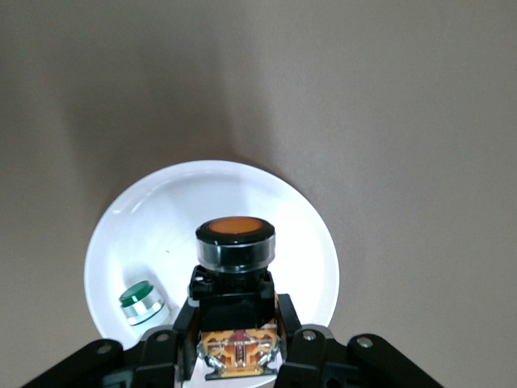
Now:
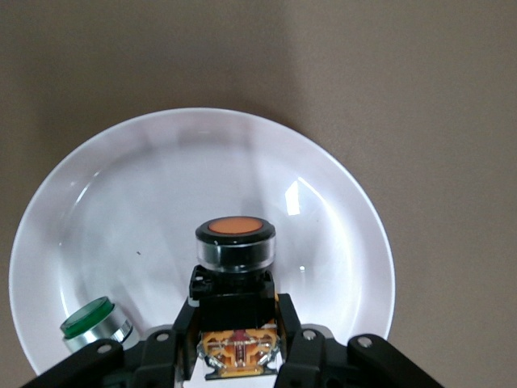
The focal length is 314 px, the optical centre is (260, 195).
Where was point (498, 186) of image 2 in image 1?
[415, 208]
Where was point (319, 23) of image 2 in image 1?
[289, 99]
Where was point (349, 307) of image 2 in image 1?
[311, 290]
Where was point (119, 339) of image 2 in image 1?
[156, 309]
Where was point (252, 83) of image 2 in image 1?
[244, 139]
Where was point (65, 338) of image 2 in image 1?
[122, 306]
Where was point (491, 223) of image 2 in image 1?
[411, 233]
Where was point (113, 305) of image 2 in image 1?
[152, 286]
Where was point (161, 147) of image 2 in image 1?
[184, 183]
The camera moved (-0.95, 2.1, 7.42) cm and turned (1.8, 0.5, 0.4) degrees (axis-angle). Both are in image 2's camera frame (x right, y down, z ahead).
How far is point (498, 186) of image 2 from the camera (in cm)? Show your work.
In image 1: (415, 208)
Lens distortion: small
Corrected for the turn = (415, 208) rotated by (-1.8, -0.5, -0.4) degrees = (412, 217)
Disparity in x = 412 - 498 = -86 px
Pixels from centre = 412 - 260 = 152 px
Depth = (focal length * move right - pixels from centre * move ahead) / disparity = (314 * (-0.95) - 152 * 7.42) / (-86) = (-298.3 - 1127.84) / (-86) = -1426.14 / (-86) = 16.6 cm
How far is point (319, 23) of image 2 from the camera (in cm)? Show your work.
In image 1: (289, 99)
Lens distortion: small
Corrected for the turn = (289, 99) rotated by (-1.8, -0.5, -0.4) degrees = (285, 110)
Disparity in y = 110 - 23 = 87 px
Pixels from centre = 110 - 195 = -85 px
Depth = (focal length * move down - pixels from centre * move ahead) / disparity = (314 * 2.1 - (-85) * 7.42) / 87 = (659.4 - (-630.7)) / 87 = 1290.1 / 87 = 14.8 cm
